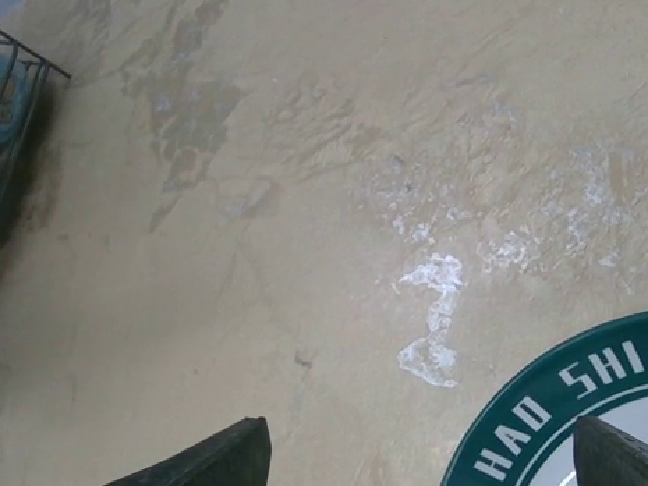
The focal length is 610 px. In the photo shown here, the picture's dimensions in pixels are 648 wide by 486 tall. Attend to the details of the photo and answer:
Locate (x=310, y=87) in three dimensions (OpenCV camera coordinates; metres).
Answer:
(-0.007, -0.091, 0.365)

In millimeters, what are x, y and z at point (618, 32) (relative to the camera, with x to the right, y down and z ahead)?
(122, -88, 239)

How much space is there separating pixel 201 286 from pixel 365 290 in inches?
5.17

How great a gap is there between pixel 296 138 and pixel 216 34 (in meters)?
0.13

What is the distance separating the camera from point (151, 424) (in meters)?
0.39

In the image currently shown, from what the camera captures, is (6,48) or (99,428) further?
(6,48)

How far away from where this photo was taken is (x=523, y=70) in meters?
0.27

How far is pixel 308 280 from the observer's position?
1.071ft

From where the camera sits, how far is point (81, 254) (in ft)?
1.65

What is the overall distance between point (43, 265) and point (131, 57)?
0.18m

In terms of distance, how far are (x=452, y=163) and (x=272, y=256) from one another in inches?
4.77

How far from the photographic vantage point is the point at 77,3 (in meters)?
0.62

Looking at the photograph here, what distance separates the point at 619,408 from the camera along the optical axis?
0.19 metres

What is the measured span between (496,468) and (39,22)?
65.6cm

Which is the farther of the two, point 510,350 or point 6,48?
point 6,48

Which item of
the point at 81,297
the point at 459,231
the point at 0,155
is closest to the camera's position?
the point at 459,231

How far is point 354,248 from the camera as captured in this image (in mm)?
310

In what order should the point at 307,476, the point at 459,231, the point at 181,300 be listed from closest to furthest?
the point at 459,231, the point at 307,476, the point at 181,300

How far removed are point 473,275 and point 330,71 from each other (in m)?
0.16

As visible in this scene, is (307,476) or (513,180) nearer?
(513,180)

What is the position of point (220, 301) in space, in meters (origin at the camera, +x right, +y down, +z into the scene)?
(-0.060, 0.035, 0.373)

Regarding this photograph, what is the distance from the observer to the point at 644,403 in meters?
0.19

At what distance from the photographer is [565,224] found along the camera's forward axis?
23.4 cm
